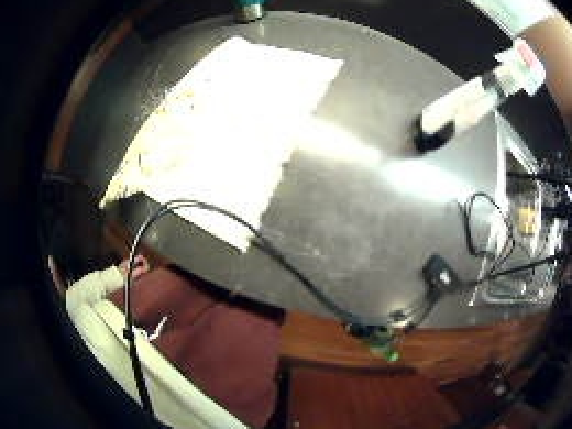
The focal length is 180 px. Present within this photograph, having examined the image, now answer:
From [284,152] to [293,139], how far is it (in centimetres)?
2.5

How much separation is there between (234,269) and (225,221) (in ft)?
0.259

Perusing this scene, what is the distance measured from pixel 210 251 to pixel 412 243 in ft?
1.094

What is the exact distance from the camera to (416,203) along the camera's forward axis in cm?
23.6

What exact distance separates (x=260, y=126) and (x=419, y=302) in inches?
16.09

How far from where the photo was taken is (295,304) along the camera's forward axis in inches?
10.56

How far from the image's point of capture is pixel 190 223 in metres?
0.292

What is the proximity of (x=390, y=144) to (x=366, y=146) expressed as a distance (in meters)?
0.044

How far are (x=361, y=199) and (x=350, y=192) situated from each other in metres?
0.020

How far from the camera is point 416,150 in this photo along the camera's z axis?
234 millimetres

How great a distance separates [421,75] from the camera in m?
0.227

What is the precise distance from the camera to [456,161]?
21.6cm

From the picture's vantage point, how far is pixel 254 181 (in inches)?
10.54

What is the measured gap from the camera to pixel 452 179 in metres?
0.221

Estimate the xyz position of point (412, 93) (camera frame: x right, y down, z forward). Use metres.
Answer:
(0.230, -0.236, 0.231)

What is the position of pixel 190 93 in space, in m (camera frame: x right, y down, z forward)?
(-0.215, -0.241, 0.291)

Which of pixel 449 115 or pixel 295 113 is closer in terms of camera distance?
pixel 449 115

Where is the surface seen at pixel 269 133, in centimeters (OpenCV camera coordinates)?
(-3.0, -12.6, 26.5)

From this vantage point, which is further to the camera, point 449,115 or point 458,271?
point 458,271

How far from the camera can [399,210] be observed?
0.241 m

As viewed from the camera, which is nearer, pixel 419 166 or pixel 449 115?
pixel 449 115
